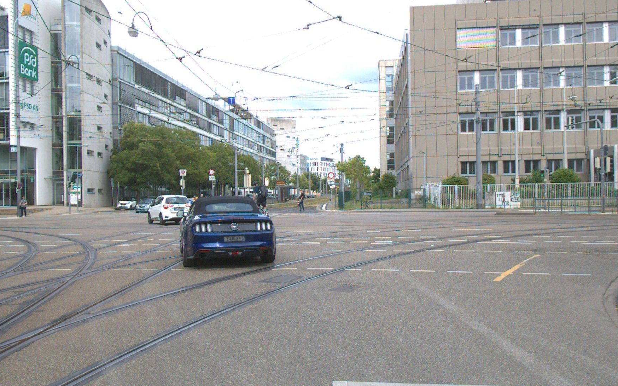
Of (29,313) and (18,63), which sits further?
(18,63)

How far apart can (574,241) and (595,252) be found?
2.45 m

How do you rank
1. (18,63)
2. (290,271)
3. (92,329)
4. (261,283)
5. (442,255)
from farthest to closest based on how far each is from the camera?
(18,63) > (442,255) > (290,271) > (261,283) > (92,329)

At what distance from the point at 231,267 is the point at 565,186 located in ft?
158

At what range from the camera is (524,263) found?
11.5 metres

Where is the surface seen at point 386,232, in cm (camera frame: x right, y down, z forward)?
(263, 128, 1940)

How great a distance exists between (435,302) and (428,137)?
59.7 meters

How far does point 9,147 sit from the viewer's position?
63949mm

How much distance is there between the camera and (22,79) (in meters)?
62.9

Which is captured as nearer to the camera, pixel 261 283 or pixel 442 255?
pixel 261 283

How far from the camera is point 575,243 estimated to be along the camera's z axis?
1518 cm

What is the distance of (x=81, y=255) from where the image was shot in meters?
13.7

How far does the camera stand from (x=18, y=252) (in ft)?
49.1

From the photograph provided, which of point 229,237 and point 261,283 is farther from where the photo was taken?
point 229,237

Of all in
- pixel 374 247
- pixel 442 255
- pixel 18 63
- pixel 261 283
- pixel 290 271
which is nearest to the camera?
pixel 261 283

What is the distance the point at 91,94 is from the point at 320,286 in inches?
2596

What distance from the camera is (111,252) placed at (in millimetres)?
14367

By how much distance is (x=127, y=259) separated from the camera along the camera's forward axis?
507 inches

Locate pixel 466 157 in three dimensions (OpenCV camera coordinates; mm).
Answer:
(17954, -3826, 65262)

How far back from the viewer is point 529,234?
57.8 feet

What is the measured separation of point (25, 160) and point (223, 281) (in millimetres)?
62886

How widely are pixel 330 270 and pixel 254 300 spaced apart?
2.97 m

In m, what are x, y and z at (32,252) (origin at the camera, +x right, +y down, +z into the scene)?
(-7.25, 1.48, 14.95)
